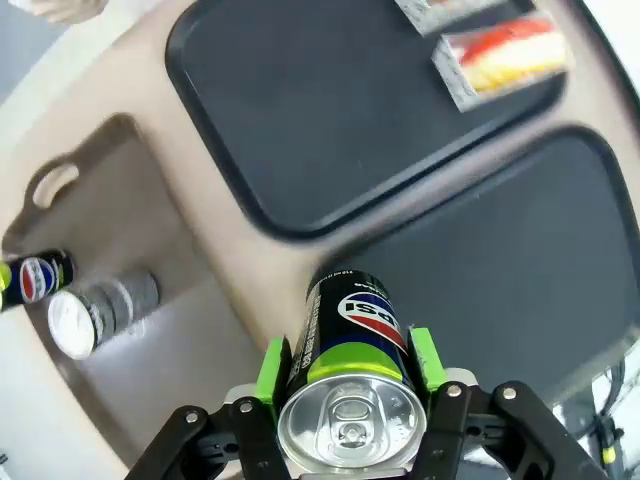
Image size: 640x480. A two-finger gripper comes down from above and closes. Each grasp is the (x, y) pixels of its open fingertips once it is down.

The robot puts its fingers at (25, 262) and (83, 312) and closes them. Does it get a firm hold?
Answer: No

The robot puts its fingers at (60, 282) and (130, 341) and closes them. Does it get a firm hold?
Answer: Yes

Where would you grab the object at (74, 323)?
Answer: [[72, 274], [112, 354]]

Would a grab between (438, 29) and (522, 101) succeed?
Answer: Yes

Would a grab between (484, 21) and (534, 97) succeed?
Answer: Yes

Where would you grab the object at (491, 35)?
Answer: [[493, 20], [525, 98]]

